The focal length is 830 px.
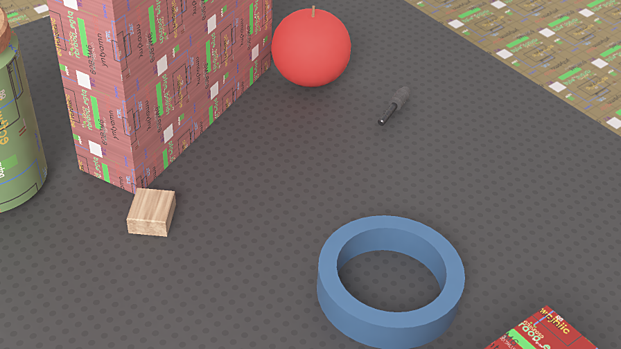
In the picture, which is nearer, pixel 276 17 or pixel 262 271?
pixel 262 271

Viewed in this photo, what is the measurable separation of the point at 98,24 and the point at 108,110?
0.07 meters

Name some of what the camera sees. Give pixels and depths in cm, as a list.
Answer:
- plug [395,104]: 73.1 cm
- block [151,212]: 61.1 cm

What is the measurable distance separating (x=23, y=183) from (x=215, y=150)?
0.15 meters

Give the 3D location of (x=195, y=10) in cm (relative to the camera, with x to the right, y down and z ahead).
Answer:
(-8.6, -12.3, 62.2)

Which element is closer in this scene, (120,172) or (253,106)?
(120,172)

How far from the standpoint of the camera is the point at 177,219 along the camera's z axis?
629mm

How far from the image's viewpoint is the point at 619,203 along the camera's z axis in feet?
2.18

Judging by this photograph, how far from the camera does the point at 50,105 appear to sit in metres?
0.72

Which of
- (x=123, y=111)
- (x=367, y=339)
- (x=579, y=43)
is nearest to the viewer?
(x=367, y=339)

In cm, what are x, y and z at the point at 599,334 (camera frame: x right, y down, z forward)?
(19.8, 11.0, 56.8)

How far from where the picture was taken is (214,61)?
676mm

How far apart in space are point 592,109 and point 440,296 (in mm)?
1446

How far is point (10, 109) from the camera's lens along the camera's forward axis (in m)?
0.57

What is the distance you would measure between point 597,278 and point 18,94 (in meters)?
0.43

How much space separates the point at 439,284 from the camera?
0.59 m

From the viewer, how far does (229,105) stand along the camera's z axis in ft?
2.39

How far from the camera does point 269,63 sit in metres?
0.77
